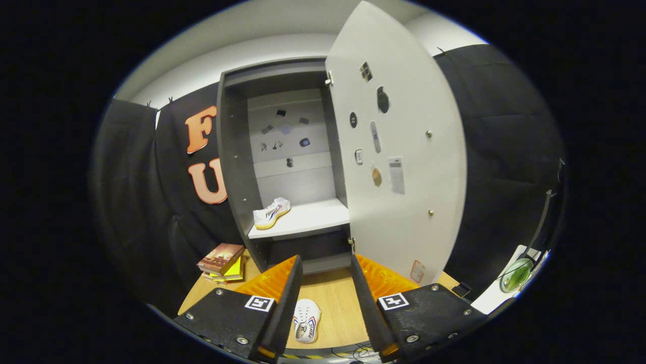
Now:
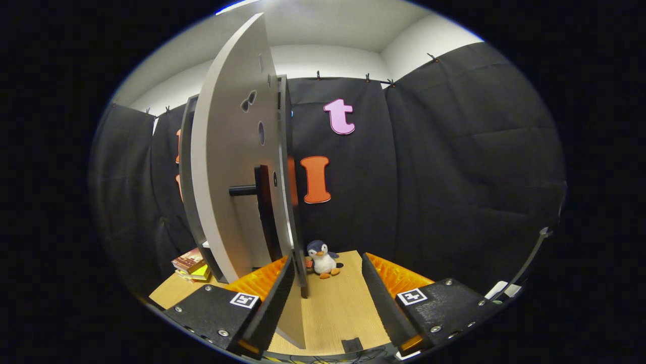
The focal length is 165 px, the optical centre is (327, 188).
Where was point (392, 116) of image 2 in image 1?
hidden
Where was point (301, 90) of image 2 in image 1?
hidden
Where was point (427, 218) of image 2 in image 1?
hidden
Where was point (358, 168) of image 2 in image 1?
hidden
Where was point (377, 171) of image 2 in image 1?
hidden
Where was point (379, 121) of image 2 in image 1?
hidden
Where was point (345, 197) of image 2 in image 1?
hidden
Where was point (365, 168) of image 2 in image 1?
hidden
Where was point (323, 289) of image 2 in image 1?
hidden
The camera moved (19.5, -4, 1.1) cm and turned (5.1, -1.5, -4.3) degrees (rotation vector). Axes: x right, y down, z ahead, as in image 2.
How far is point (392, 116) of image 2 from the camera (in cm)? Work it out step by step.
Match in image 1: hidden, so can't triangulate
Estimated depth ≈ 86.7 cm
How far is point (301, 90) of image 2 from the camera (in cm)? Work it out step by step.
Match in image 1: hidden, so can't triangulate
Estimated depth ≈ 78.4 cm
